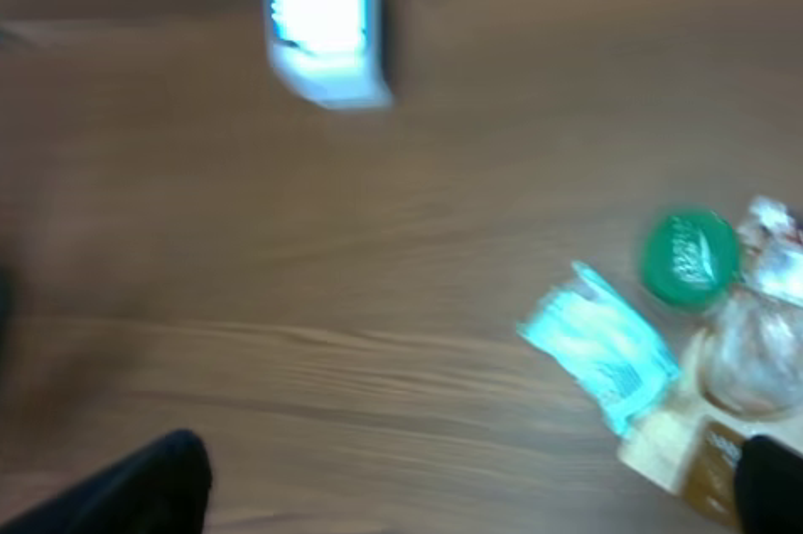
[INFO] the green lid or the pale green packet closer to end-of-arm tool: The green lid.
